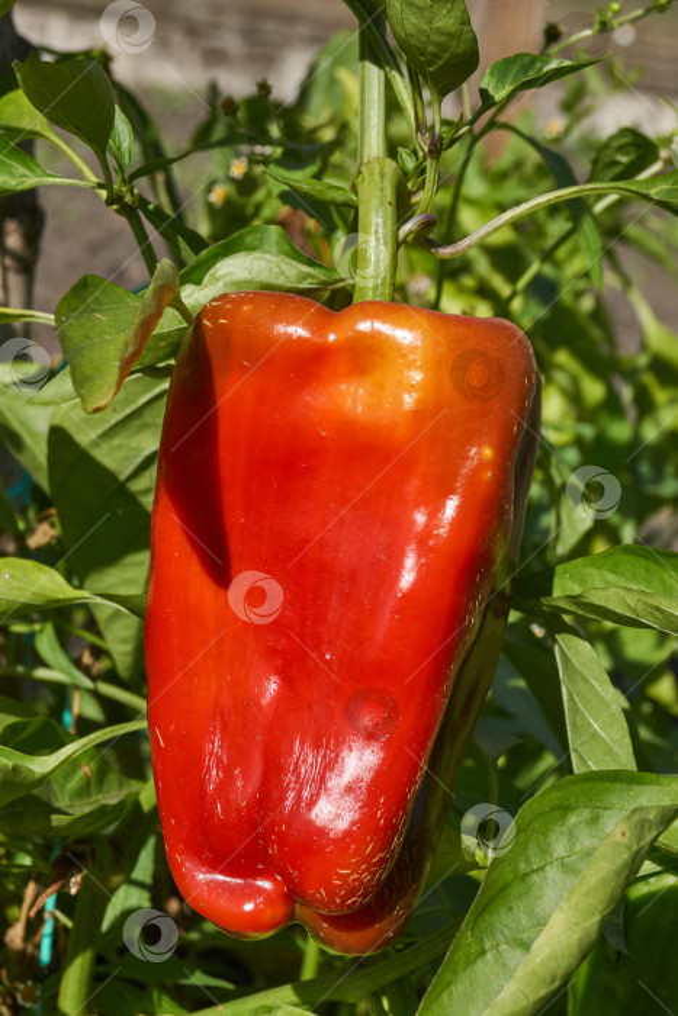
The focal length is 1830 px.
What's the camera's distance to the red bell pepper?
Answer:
about 349 millimeters
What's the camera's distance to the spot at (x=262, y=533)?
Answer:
about 354 millimeters
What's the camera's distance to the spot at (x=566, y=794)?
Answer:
about 342 millimeters
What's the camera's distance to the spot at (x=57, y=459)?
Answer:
about 429 millimeters
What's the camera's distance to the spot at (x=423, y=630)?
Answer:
about 343 millimeters
